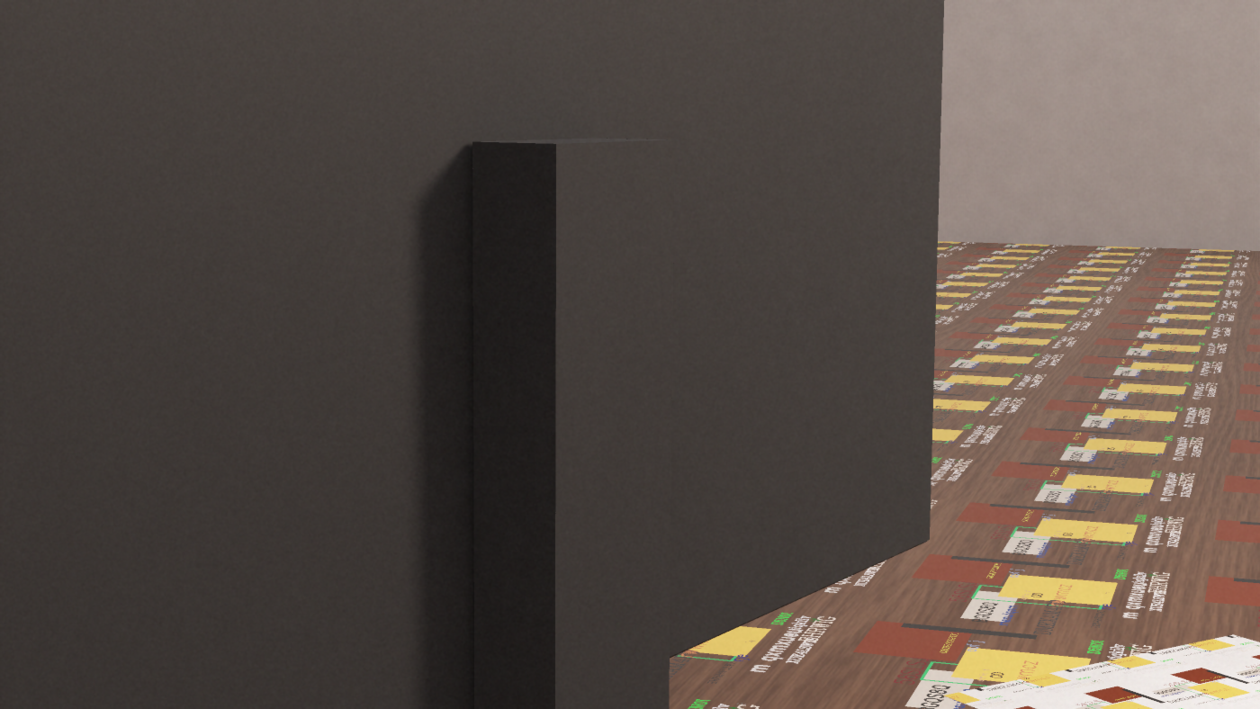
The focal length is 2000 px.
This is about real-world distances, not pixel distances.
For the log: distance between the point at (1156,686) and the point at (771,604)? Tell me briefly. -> Around 41.6cm.
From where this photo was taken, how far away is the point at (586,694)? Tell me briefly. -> Around 50.9cm.
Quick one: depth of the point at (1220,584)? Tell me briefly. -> 120.3cm from the camera.
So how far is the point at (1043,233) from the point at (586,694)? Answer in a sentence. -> It comes to 348.6cm.
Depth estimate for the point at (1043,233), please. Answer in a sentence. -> It's 388.3cm away.
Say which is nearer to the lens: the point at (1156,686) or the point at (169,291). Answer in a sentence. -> Pretty sure it's the point at (169,291).
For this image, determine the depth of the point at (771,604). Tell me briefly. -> Close to 65.0cm.
